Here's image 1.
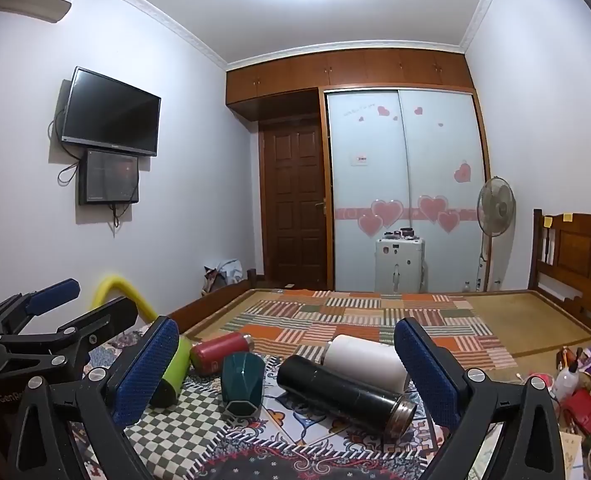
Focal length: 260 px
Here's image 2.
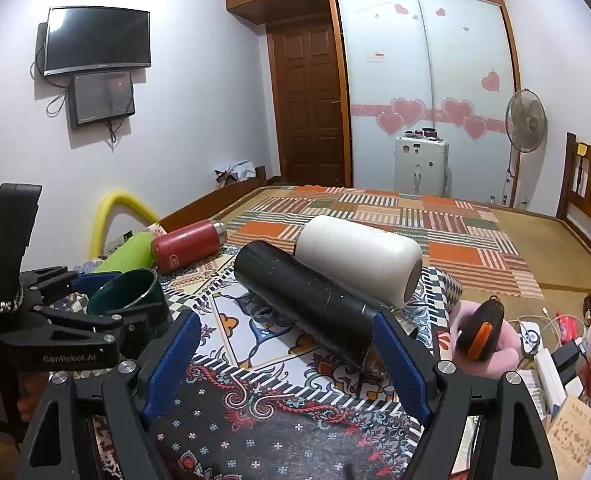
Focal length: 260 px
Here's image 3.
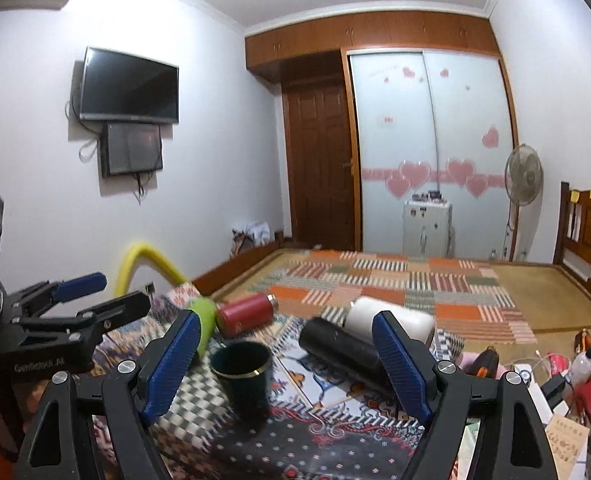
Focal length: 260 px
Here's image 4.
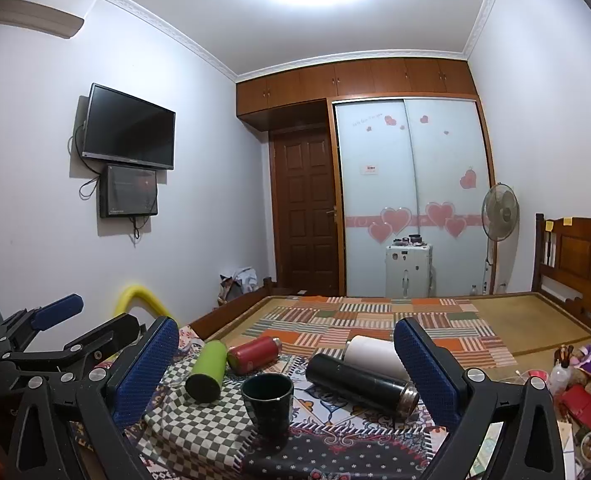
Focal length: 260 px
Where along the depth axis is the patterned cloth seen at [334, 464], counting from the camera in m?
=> I'd estimate 0.24 metres.
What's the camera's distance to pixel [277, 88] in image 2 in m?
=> That's 2.61 metres.
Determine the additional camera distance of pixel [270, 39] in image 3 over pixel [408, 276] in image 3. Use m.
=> It's 0.95 metres farther away.
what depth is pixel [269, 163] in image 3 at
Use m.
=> It's roughly 2.86 metres from the lens.
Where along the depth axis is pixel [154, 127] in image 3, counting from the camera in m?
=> Pixel [154, 127] in image 3 sits about 1.28 metres away.
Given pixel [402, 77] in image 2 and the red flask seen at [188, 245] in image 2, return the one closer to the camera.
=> The red flask seen at [188, 245] in image 2 is closer to the camera.
